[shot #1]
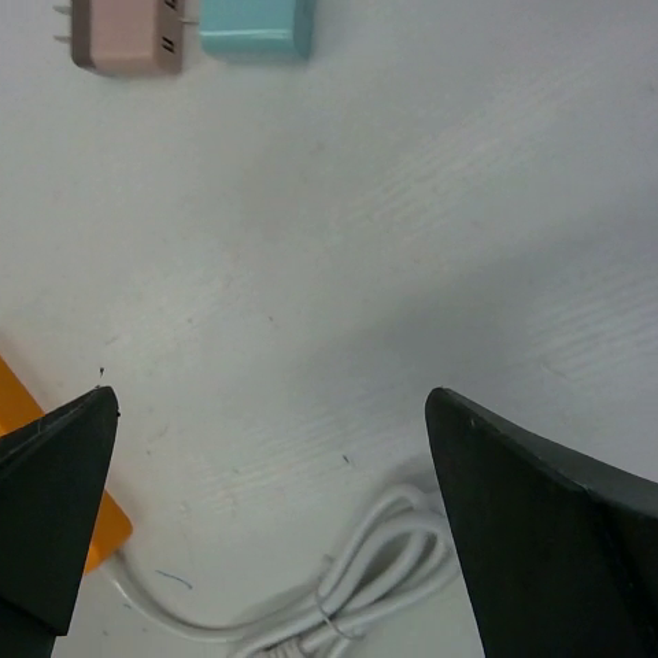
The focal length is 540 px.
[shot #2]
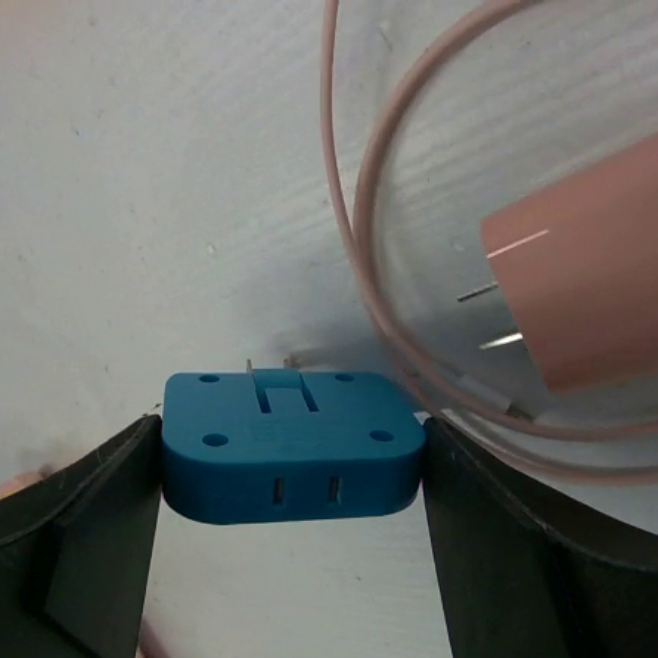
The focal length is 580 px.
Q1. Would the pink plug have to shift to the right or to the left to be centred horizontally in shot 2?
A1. left

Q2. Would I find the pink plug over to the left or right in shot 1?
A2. left

